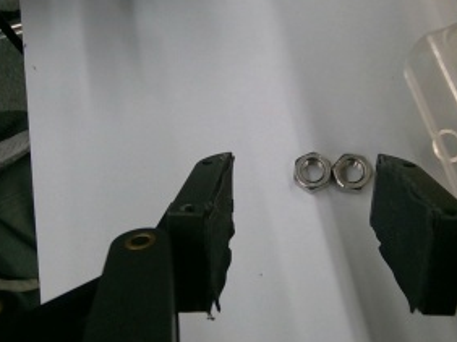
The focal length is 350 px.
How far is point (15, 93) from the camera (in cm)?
97.5
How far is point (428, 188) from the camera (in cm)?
7.9
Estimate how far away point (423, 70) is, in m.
0.12
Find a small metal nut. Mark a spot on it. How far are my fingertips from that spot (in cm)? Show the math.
Where the fingertips would meet: pixel (296, 174), depth ≈ 11.2 cm
Small metal nut: pixel (310, 159), depth ≈ 21.5 cm
Ahead = object depth − fingertip depth = 21.5 − 11.2 = 10.3 cm
Right of the fingertips ≈ 1.7 cm
Down from the fingertips ≈ -0.3 cm
Distance = √(ahead² + right² + down²) = √(10.3² + 1.7² + (-0.3)²) = 10.4 cm
